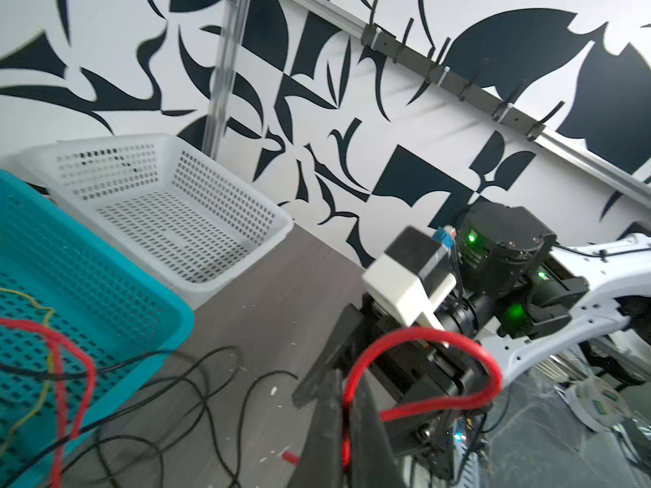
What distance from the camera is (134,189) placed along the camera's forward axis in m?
0.58

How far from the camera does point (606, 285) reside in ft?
0.92

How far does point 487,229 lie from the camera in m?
0.20

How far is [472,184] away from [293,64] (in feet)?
1.62

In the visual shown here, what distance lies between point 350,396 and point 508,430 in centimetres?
66.8

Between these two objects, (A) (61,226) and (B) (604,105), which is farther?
(B) (604,105)

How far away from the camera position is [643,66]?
422 mm

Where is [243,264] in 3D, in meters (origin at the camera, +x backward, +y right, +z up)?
(-0.433, -0.126, -0.029)

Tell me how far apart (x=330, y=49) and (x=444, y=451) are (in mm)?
763

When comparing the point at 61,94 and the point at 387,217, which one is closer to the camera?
the point at 61,94

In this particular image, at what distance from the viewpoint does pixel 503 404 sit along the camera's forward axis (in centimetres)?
58.9

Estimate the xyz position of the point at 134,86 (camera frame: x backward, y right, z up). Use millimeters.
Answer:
(-551, -377, 293)

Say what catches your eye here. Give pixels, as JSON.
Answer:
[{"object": "red cable", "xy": [428, 338]}]

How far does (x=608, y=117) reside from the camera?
0.47 meters

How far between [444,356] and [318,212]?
61.9 centimetres

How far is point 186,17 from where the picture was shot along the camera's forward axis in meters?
0.56

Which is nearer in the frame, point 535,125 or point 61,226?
point 61,226

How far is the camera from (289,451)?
372mm
